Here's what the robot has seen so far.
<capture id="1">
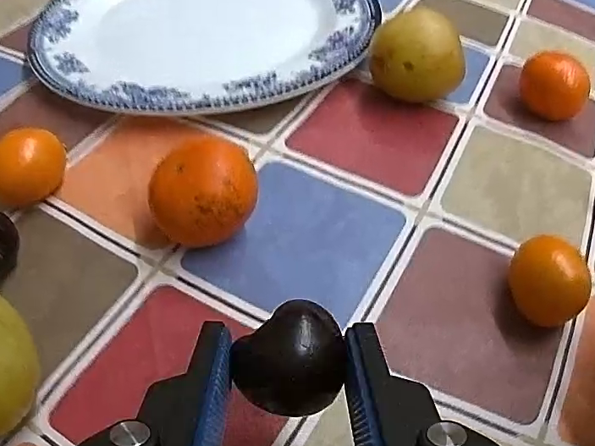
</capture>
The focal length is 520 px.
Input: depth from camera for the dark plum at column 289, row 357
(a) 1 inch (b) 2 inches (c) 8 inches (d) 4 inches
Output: d
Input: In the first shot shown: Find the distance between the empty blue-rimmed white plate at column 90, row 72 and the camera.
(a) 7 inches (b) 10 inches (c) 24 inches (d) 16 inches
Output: b
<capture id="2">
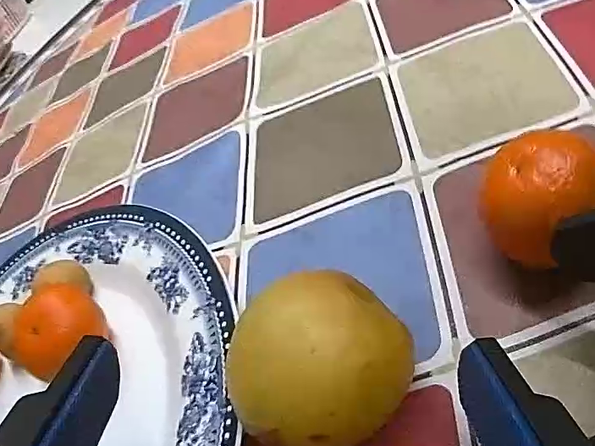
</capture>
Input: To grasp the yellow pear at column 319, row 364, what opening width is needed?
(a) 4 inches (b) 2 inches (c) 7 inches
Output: b
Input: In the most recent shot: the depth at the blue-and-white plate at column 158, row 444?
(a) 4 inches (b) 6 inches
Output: b
